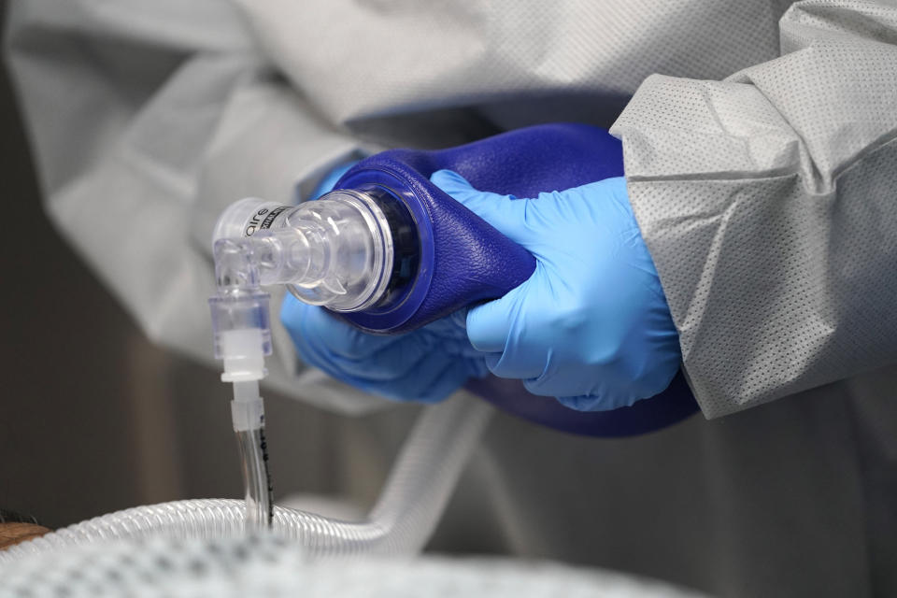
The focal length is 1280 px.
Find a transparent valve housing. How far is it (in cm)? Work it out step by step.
Position in the image: (311, 248)
Edges: (214, 234), (391, 259)
Span in the image = √((391 − 214)² + (259 − 234)²) = 179 px
Real span ≈ 7.6 cm
Depth = focal length × real span / span in the image = 1280 × 7.6 / 179 = 54.3 cm
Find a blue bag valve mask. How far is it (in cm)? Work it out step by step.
Position in the image: (439, 251)
Edges: (237, 203), (682, 378)
Span in the image = √((682 − 237)² + (378 − 203)²) = 478 px
Real span ≈ 20.7 cm
Depth = focal length × real span / span in the image = 1280 × 20.7 / 478 = 55.4 cm
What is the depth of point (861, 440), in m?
0.686
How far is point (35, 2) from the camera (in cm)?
81.3
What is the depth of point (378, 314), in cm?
56.9
